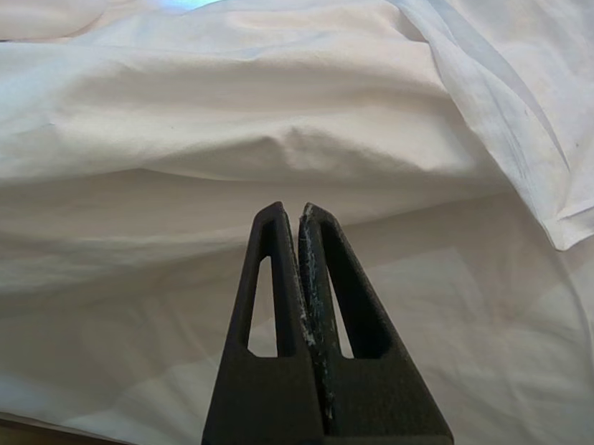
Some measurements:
The scene depth at pixel (539, 251) is 13 inches.
The actual distance between pixel (565, 240) and pixel (116, 109) is close to 8 inches.
The camera is separated from pixel (506, 326) by 13 inches.
